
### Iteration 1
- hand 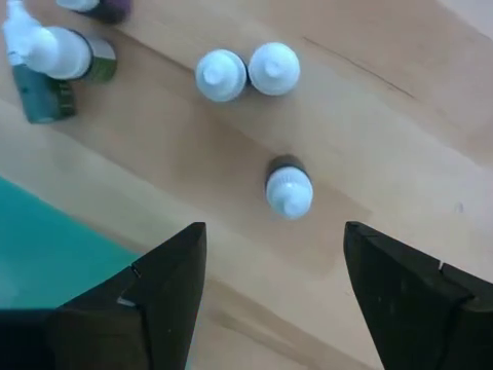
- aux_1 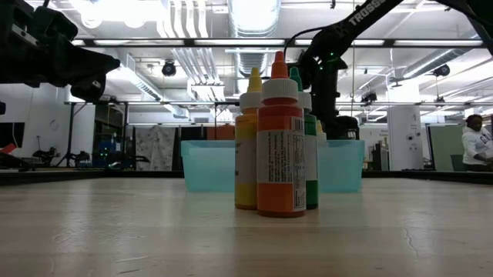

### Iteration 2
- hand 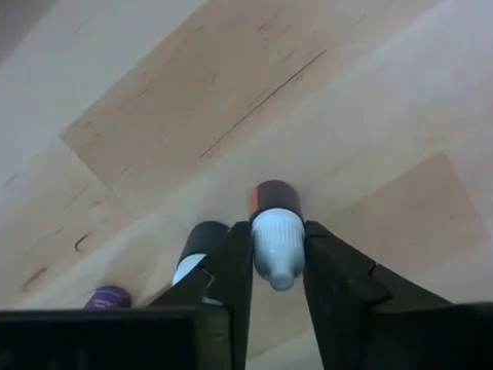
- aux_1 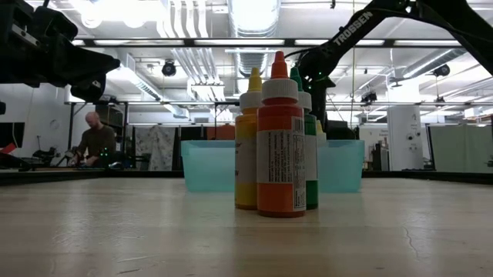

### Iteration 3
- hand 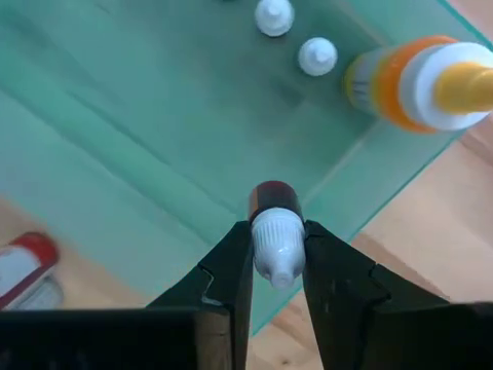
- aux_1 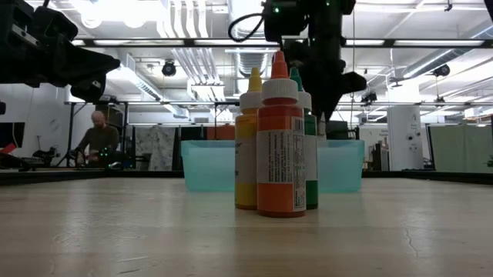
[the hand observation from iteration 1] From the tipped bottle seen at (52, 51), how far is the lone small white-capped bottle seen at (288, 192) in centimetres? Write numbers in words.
Nine centimetres

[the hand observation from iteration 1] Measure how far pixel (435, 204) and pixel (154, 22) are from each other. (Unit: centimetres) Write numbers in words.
Fifteen centimetres

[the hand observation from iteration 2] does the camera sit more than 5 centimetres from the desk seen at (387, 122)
Yes

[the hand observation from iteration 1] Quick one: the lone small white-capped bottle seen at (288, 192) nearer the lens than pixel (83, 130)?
Yes

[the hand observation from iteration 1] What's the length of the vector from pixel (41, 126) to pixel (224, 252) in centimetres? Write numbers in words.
Eleven centimetres

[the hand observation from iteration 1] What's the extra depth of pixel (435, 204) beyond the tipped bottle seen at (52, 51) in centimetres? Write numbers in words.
Five centimetres

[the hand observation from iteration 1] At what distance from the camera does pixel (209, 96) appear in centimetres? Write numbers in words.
Eleven centimetres

